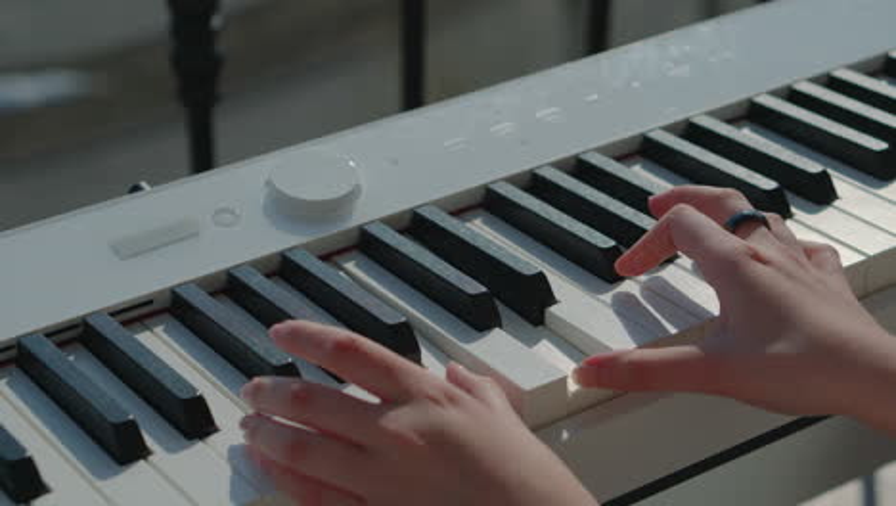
Seen from the camera, the white key seen at (588, 298) lies at a depth of one hundred thirteen centimetres.
The camera sees the white rotary knob at a depth of one hundred eighteen centimetres.
Depth-wise, of pixel (52, 355) and pixel (776, 135), the nearer is pixel (52, 355).
distance from the white key seen at (588, 298) to the black key seen at (764, 158) is roughly sixteen centimetres
The actual distance between pixel (52, 355) and the white rotary knob seen at (314, 184) is close to seventeen centimetres.
